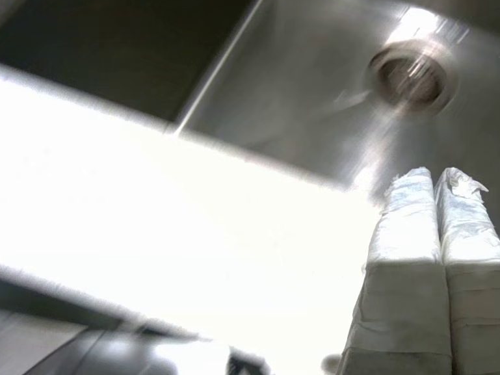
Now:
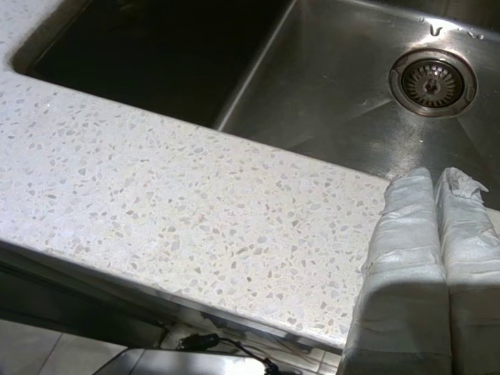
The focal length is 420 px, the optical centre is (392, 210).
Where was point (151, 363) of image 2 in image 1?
[106, 349]
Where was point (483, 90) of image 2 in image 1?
[461, 91]
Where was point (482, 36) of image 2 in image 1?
[466, 32]
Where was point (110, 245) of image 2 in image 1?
[63, 254]
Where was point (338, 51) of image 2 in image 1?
[316, 40]
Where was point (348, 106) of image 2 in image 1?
[323, 98]
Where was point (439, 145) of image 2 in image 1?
[414, 148]
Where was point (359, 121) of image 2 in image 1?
[334, 115]
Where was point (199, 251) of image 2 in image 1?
[161, 265]
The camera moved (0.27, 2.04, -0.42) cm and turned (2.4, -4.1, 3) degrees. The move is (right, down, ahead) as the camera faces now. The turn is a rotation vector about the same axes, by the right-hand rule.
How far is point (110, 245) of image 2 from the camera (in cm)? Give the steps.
Same point in image 1: (63, 254)
Lens distortion: small
Without the rotation = (63, 254) rotated by (-2.4, 4.1, -3) degrees = (110, 285)
Parallax in y = 285 - 245 = 40 px
Pixels from centre = 285 - 210 = 75 px
Depth = (focal length * move down - pixels from centre * move ahead) / parallax = (420 * 2.04 - 75 * (-0.42)) / 40 = (856.8 - (-31.5)) / 40 = 888.3 / 40 = 22.2 cm
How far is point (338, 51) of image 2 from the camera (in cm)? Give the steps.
Same point in image 1: (316, 40)
Lens distortion: small
Without the rotation = (316, 40) rotated by (-2.4, 4.1, -3) degrees = (340, 65)
Parallax in y = 65 - 51 = 14 px
Pixels from centre = 65 - 210 = -145 px
Depth = (focal length * move down - pixels from centre * move ahead) / parallax = (420 * 2.04 - (-145) * (-0.42)) / 14 = (856.8 - 60.9) / 14 = 795.9 / 14 = 56.9 cm
